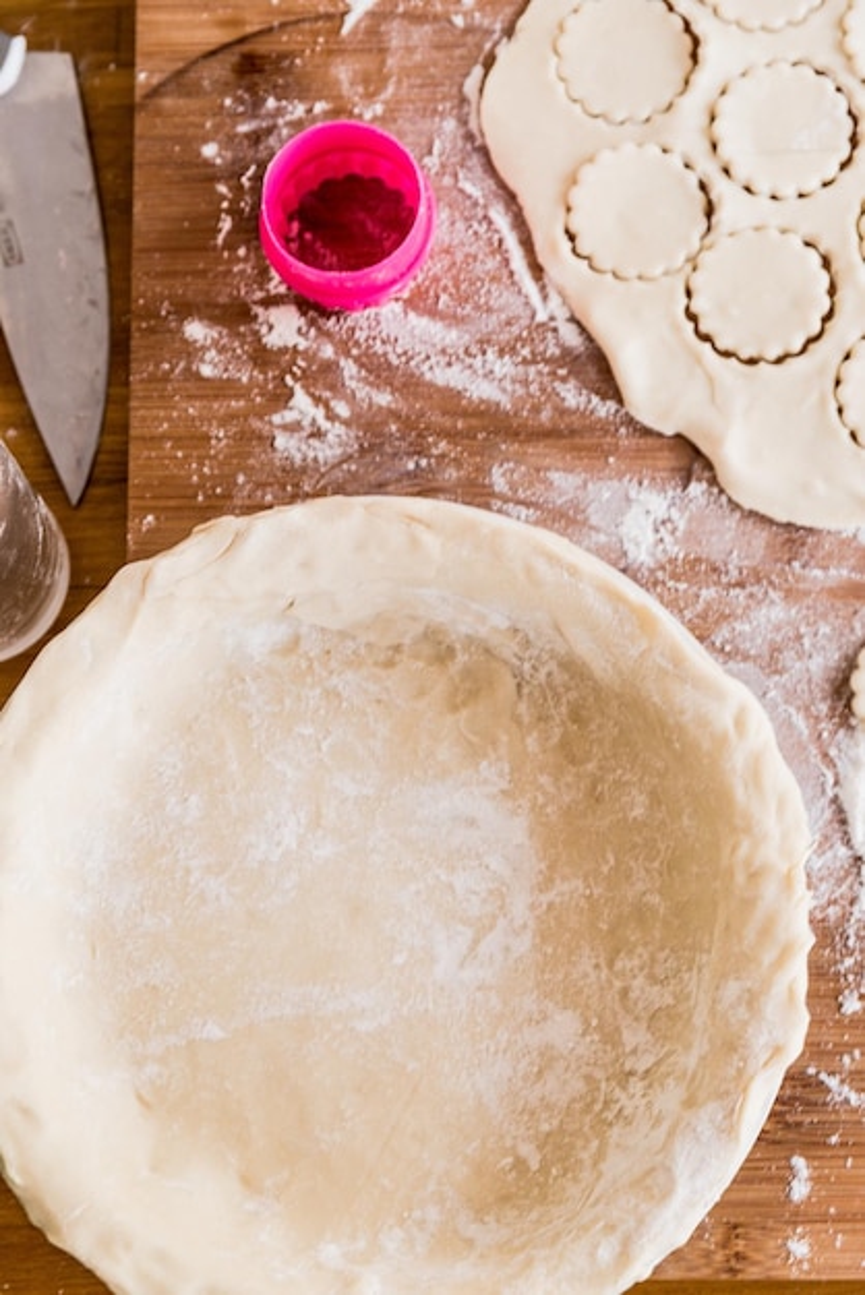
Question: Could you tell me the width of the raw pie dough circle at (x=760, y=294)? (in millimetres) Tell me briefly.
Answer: About 48mm, judging by the image.

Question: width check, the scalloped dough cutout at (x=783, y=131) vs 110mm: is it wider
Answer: No.

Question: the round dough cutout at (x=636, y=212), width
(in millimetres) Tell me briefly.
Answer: Roughly 48mm.

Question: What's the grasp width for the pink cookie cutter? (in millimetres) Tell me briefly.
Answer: 61mm wide.

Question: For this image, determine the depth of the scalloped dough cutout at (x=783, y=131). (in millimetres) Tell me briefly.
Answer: Maybe 783mm.

